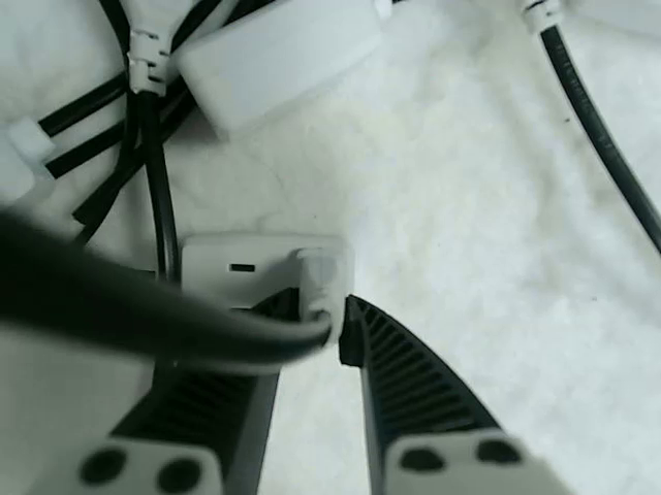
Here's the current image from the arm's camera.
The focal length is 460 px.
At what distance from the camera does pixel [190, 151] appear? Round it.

~12 centimetres

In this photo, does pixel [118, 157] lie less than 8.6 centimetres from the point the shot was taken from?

No

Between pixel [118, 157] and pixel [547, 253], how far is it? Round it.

~12 centimetres

